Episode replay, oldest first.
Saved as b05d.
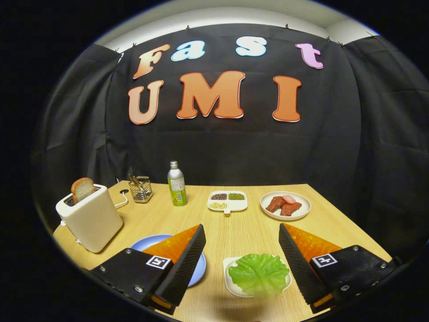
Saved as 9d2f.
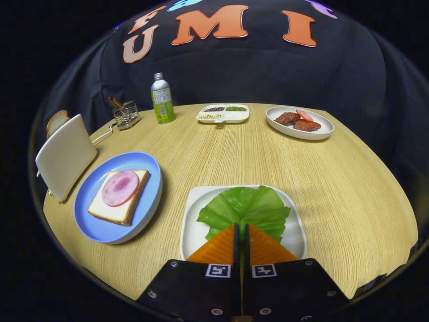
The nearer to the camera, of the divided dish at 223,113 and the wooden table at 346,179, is the wooden table.
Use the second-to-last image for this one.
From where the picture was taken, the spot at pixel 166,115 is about 793 mm away.
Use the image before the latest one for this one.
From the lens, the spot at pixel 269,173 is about 751 mm away.
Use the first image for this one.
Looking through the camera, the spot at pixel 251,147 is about 738 mm away.
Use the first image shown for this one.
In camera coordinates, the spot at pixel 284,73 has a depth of 605 mm.
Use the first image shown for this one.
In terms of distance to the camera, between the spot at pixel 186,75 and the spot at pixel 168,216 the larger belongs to the spot at pixel 186,75.
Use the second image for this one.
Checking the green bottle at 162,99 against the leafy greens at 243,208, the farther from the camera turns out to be the green bottle.
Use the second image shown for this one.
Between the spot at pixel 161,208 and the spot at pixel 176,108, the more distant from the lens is the spot at pixel 176,108.
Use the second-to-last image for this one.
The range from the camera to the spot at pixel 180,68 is 710 mm.
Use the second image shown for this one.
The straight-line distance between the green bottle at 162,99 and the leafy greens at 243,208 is 425 mm.
